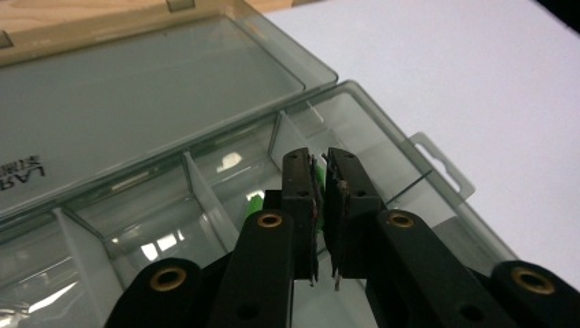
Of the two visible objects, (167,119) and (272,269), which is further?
(167,119)

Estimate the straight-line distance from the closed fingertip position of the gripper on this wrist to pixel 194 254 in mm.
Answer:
73

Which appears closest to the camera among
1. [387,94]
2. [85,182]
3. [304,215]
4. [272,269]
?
[272,269]

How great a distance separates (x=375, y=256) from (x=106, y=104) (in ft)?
0.547

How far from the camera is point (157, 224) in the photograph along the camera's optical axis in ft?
0.482

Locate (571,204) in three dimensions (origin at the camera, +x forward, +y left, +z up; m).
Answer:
(0.207, -0.197, -0.028)

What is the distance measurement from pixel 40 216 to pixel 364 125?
0.150 meters

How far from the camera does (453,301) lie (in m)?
0.048

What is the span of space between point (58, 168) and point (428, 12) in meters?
0.325

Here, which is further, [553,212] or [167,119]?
[553,212]

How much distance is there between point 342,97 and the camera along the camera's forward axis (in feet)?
0.553

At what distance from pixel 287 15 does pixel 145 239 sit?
0.202 meters

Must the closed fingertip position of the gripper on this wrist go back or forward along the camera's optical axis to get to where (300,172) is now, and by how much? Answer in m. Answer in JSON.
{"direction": "back", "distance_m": 0.020}

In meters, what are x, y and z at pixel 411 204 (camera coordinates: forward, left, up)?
(0.164, -0.067, -0.022)

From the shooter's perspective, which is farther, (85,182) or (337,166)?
(85,182)

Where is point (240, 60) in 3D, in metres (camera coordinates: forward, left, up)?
(0.200, 0.034, 0.070)

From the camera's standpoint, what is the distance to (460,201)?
0.468 ft

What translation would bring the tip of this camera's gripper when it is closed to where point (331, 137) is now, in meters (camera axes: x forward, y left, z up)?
(0.077, -0.017, 0.025)

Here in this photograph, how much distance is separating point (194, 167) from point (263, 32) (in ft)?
0.436

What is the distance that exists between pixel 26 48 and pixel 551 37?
46.1 centimetres

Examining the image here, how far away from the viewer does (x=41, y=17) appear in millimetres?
219

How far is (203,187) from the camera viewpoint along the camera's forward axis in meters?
0.123

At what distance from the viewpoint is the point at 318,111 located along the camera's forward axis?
17.5cm

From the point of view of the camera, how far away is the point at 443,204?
0.480 feet

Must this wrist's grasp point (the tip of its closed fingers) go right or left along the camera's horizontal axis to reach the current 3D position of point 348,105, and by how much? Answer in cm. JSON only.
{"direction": "right", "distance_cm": 2.4}

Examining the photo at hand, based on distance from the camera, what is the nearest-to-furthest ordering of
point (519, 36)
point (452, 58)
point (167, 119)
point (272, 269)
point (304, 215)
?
1. point (272, 269)
2. point (304, 215)
3. point (167, 119)
4. point (452, 58)
5. point (519, 36)

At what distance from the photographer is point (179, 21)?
0.216 metres
